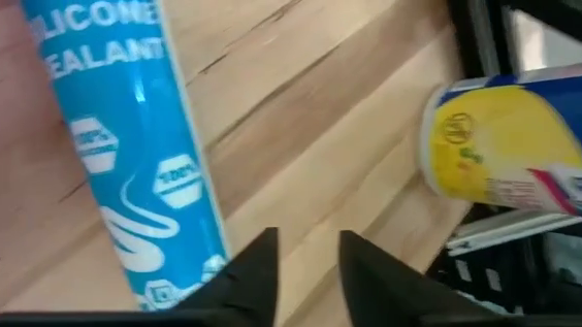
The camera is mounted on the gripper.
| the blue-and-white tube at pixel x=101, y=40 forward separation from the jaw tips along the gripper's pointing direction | 3 centimetres |
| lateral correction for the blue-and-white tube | left |
